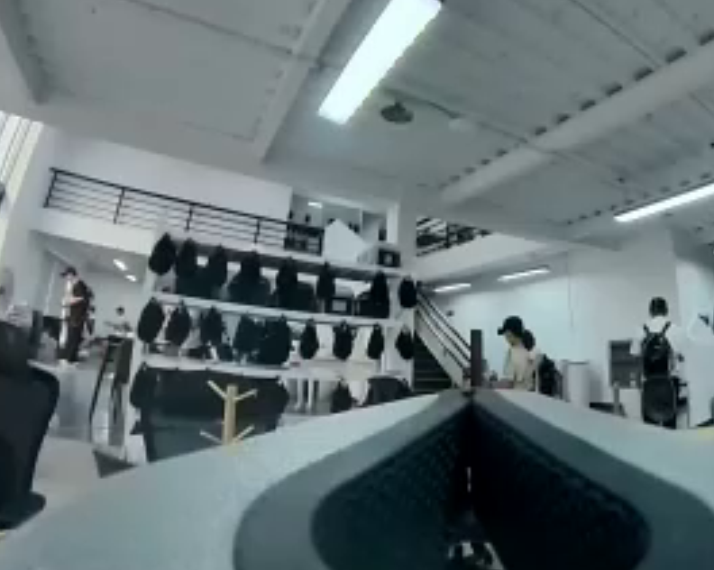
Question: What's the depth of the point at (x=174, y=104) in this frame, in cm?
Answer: It's about 307.9 centimeters away.

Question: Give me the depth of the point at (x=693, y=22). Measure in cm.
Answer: It's 140.0 centimeters away.

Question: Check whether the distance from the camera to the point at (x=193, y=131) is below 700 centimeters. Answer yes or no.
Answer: Yes

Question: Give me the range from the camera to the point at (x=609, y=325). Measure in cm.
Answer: That's 516.1 centimeters.

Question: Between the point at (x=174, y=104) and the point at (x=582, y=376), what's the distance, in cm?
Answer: I get 596.7 centimeters.

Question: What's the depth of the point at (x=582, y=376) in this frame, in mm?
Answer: About 5423 millimeters from the camera.

